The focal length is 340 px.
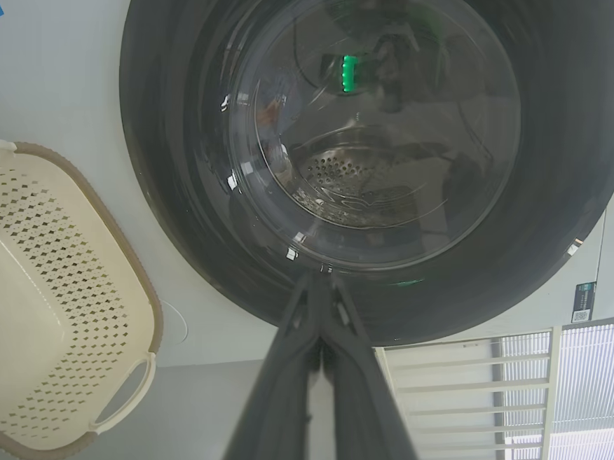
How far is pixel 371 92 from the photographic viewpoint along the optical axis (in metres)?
0.35

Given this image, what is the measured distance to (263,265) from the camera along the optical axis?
42.0 cm

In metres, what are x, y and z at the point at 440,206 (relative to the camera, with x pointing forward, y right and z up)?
(0.374, 0.151, 0.026)

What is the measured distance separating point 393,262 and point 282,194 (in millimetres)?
158

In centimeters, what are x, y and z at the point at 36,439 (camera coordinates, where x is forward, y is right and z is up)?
(34.3, -27.5, -21.3)

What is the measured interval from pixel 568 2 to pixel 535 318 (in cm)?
36.3

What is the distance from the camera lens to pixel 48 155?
386 millimetres

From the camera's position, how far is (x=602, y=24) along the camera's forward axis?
250 mm

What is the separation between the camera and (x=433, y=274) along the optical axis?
393 millimetres

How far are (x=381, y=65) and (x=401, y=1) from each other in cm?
5.6

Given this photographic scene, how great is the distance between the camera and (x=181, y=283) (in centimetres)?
50.3

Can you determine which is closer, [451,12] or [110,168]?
[451,12]

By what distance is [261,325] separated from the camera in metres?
0.52

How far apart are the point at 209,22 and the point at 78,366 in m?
0.45

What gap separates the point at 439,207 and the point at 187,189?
0.28 m

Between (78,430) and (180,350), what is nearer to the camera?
(78,430)

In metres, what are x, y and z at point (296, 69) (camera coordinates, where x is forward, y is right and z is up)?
(0.357, -0.010, 0.165)

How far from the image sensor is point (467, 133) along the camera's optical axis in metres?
0.34

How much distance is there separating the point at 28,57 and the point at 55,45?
4.1 cm

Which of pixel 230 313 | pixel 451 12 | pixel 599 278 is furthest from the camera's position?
pixel 230 313

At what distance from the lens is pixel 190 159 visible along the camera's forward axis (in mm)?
376

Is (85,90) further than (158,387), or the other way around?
(158,387)

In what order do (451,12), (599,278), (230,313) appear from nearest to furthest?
(451,12) → (599,278) → (230,313)
